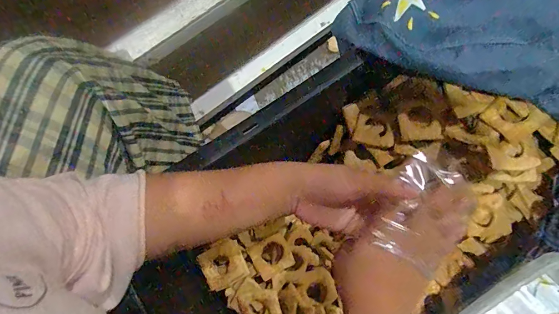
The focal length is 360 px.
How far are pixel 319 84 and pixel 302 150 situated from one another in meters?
0.105

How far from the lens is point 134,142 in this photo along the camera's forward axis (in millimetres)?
379

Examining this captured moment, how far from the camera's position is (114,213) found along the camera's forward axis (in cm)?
29.2

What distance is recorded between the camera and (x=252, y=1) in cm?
51.8

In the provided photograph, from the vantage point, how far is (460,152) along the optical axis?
469 millimetres

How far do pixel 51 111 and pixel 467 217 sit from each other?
1.669 feet

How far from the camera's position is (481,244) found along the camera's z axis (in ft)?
1.585

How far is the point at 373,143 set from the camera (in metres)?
0.516

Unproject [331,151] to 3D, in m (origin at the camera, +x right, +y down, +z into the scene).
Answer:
(0.078, -0.008, 0.538)

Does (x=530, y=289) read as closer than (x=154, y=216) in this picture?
No

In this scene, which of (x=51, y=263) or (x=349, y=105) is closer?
(x=51, y=263)

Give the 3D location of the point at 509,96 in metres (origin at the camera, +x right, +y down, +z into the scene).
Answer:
(0.269, -0.070, 0.416)

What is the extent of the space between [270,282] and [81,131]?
330 millimetres

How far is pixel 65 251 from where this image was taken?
0.247 m

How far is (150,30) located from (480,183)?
483mm

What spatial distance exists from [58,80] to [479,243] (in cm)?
53.4

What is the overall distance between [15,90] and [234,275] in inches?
13.96

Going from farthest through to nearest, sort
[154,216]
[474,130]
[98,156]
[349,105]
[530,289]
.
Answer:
[349,105] > [474,130] > [530,289] > [98,156] > [154,216]

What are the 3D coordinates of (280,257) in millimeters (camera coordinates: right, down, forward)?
(2, 151, 537)

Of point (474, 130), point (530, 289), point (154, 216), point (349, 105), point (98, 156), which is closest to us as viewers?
point (154, 216)

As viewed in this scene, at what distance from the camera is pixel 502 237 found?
1.571ft

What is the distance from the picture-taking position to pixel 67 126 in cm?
33.1

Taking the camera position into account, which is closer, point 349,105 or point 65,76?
point 65,76
